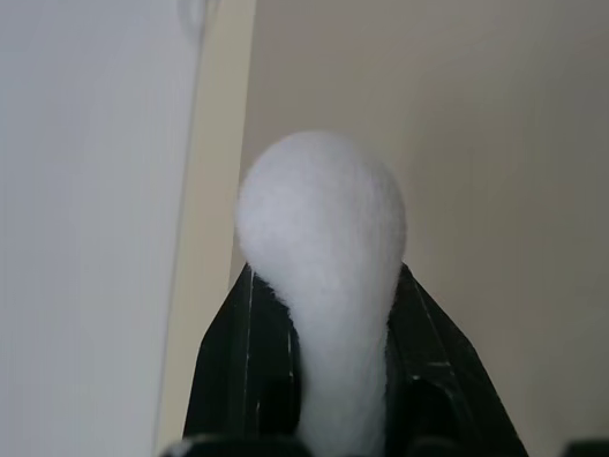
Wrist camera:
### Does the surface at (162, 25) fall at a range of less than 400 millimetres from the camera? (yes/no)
No.

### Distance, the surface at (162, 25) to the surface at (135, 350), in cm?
Roughly 39.8 centimetres.

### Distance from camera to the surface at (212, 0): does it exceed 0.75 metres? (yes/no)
No.

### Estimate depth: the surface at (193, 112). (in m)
Roughly 0.580 metres.

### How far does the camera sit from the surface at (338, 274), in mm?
Roughly 62 millimetres.

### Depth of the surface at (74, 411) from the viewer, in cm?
Roughly 49.8 centimetres.

